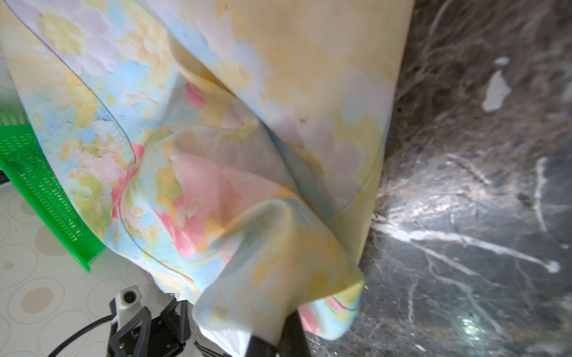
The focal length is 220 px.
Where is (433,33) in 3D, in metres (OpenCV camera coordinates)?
(0.048, -0.044, 0.075)

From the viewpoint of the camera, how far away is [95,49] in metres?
0.127

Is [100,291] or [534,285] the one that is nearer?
[534,285]

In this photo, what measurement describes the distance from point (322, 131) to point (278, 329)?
0.066 m

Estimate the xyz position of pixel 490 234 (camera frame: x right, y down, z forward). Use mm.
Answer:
(83, 21, 93)

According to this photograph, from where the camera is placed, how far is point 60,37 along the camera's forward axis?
126 millimetres

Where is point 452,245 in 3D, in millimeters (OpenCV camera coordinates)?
(76, 29, 104)

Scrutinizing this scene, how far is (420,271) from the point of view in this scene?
0.120 meters

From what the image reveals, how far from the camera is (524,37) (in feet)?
0.215

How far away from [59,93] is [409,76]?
212 millimetres

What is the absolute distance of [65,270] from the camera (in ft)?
2.036

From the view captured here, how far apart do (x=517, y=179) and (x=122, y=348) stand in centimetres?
46.0

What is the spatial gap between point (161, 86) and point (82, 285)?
80.4 cm

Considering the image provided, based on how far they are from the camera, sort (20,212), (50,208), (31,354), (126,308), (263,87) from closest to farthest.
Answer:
(263,87)
(126,308)
(50,208)
(31,354)
(20,212)

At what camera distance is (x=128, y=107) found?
148 mm

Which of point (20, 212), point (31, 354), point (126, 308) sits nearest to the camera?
point (126, 308)

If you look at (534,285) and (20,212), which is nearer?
(534,285)

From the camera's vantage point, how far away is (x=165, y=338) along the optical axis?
366 millimetres

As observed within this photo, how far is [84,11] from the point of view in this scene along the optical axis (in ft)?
0.377

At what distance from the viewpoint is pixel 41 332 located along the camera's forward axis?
0.554 meters

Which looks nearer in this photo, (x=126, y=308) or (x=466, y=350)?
(x=466, y=350)

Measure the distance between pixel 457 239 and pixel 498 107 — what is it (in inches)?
2.15

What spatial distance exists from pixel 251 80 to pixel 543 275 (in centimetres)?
13.3
